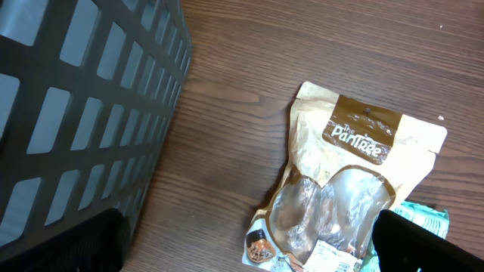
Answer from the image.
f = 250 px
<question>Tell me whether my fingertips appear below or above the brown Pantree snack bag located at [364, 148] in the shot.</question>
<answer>below</answer>
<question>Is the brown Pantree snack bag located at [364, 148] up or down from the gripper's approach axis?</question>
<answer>down</answer>
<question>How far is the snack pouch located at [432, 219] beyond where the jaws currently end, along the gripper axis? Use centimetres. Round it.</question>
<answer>13</answer>
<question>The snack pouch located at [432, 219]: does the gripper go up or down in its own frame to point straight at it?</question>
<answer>down</answer>
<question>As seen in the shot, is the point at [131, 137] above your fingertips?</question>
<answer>yes</answer>
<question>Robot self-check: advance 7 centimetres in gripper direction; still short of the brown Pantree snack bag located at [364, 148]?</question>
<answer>yes</answer>
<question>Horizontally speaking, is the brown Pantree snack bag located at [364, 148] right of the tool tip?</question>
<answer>yes</answer>
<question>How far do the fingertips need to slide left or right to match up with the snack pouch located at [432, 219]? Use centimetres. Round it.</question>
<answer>21 right</answer>
